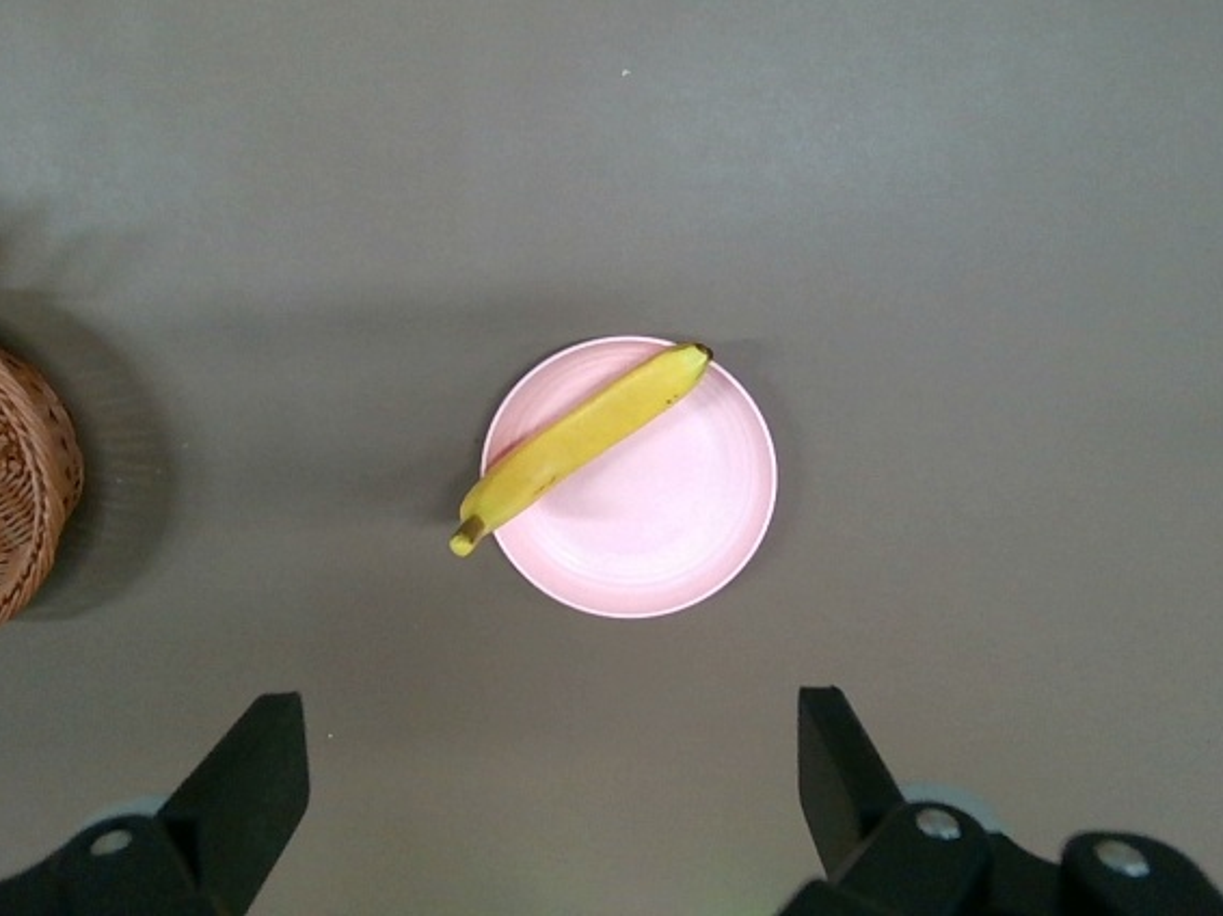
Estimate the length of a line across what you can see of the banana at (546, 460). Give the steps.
True size: about 18.5 cm
Opposite edges: (460, 523), (705, 346)
Apparent size = sqrt((705 - 460)^2 + (523 - 346)^2) = 302 px
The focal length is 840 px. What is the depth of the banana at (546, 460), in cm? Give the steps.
Depth = focal length * true size / apparent size = 840 * 18.5 / 302 = 51.5 cm
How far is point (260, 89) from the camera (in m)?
0.529
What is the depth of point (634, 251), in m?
0.543
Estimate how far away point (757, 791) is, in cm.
62.7
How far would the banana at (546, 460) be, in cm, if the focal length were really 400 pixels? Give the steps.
Depth = focal length * true size / apparent size = 400 * 18.5 / 302 = 24.5 cm
